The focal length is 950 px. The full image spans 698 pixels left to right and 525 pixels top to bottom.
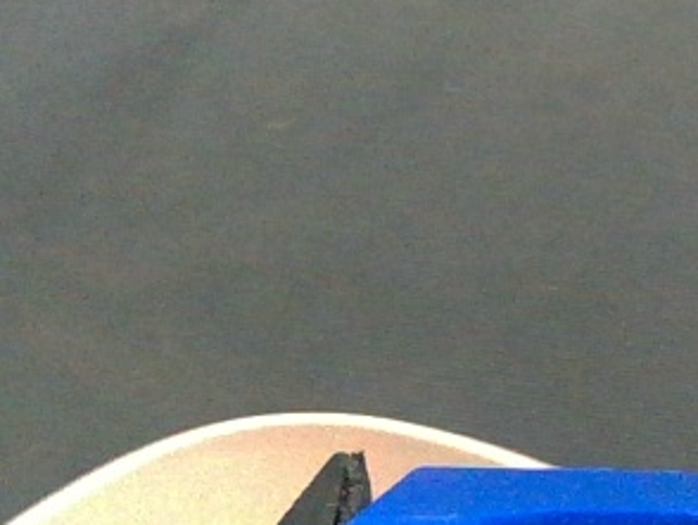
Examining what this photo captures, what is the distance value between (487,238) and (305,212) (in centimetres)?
10.4

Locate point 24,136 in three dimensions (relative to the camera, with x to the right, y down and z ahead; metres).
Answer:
(-0.200, -0.079, 0.630)

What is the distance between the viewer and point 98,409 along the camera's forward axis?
18.06 inches

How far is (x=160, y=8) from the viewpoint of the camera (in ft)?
2.24

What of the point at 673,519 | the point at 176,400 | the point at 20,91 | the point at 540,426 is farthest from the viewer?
the point at 20,91

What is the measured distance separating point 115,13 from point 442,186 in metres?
0.33

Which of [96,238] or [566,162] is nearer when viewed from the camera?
[566,162]

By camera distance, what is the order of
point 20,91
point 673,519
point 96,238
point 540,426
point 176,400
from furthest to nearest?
1. point 20,91
2. point 96,238
3. point 176,400
4. point 540,426
5. point 673,519

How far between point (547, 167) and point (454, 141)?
0.06 meters

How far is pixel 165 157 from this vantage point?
572 mm

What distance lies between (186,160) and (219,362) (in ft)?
0.51

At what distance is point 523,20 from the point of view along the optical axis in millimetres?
550

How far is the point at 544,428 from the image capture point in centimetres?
37.1

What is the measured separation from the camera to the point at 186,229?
0.52m

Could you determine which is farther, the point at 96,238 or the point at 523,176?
the point at 96,238

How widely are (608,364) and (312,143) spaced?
22.9 centimetres

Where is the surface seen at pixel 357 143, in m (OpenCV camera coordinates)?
(0.006, -0.065, 0.525)

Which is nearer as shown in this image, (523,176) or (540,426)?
(540,426)

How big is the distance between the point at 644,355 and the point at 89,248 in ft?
1.01

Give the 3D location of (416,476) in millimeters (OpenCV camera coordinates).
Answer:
(6, 20, 90)

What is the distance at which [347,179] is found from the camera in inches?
20.00

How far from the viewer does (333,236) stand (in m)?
0.48

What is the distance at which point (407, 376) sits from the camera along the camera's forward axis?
0.41m
